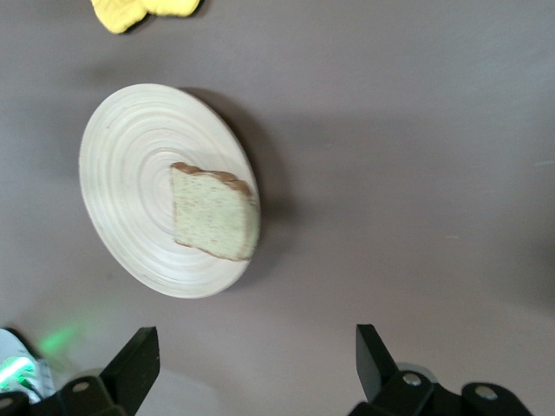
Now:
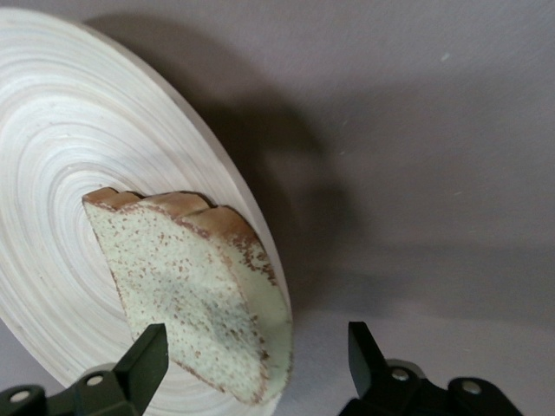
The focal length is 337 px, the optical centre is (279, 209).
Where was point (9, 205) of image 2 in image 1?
[117, 160]
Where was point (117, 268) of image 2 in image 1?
[179, 200]
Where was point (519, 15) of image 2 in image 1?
[348, 138]
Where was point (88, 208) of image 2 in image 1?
[173, 170]
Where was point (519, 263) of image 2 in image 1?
[344, 219]
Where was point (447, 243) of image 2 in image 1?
[322, 209]
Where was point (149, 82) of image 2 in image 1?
[225, 130]
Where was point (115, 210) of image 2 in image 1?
[191, 173]
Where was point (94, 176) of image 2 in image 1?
[176, 155]
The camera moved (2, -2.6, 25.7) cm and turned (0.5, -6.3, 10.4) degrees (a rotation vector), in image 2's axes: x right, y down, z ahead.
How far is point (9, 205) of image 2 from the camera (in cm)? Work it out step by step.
Match in image 1: (117, 160)
Lens distortion: small
With the camera's turn undone = (117, 160) rotated by (-0.5, 6.3, -10.4) degrees = (155, 191)
Shift in x = 155 − 9 = 146 px
Pixels from centre = 155 − 279 = -124 px
Depth = (focal length × move right − pixels from centre × move ahead) ÷ shift = (337 × 2 − (-124) × 25.7) ÷ 146 = (674 − (-3186.8)) ÷ 146 = 3860.8 ÷ 146 = 26.4 cm
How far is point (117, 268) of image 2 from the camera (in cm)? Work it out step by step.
Match in image 1: (179, 200)
Lens distortion: small
With the camera's turn undone = (179, 200) rotated by (-0.5, 6.3, -10.4) degrees = (218, 218)
Shift in x = 218 − 117 = 101 px
Pixels from centre = 218 − 279 = -61 px
Depth = (focal length × move right − pixels from centre × move ahead) ÷ shift = (337 × 2 − (-61) × 25.7) ÷ 101 = (674 − (-1567.7)) ÷ 101 = 2241.7 ÷ 101 = 22.2 cm
